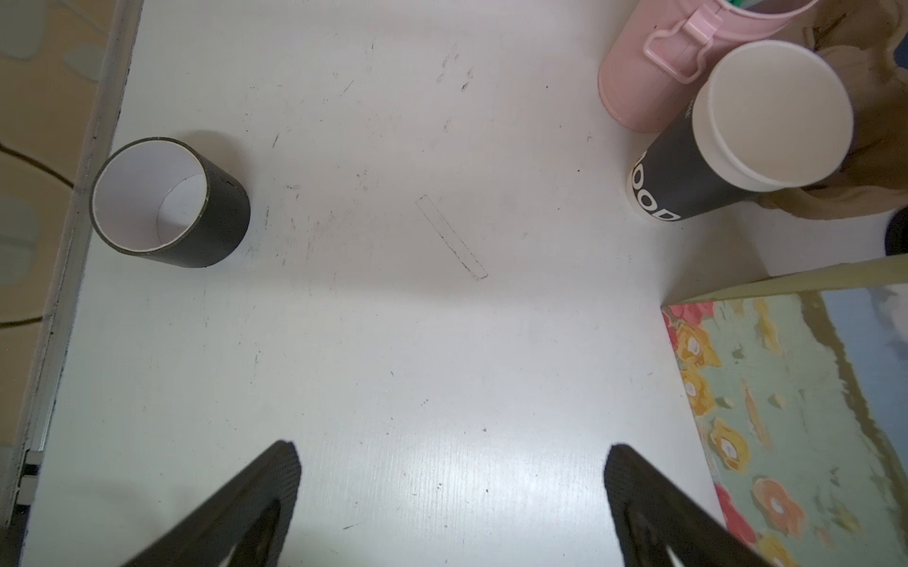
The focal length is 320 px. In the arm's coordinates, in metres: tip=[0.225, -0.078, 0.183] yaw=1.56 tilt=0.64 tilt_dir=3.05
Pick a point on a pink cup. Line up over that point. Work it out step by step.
Pink cup: pixel (676, 38)
Spot straight below the gripper: (437, 386)
Error right in the picture ≈ 0.165 m
Error up in the picture ≈ 0.230 m
Picture right, in the arm's axes = (cos(yaw), sin(yaw)) = (cos(1.56), sin(1.56)) = (0.011, 1.000)
Picture up, in the arm's axes = (-sin(yaw), cos(yaw)) = (-1.000, 0.011)
Move = error right × picture right + error up × picture up = 0.165 × (0.011, 1.000) + 0.230 × (-1.000, 0.011) = (-0.228, 0.168) m
Goal = tip + move = (0.225, -0.078) + (-0.228, 0.168) = (-0.003, 0.090) m
Length of the move = √((-0.228)² + 0.168²) = 0.283 m
Lined up before the move (within 0.02 m)? 0.283 ≥ 0.02, so no
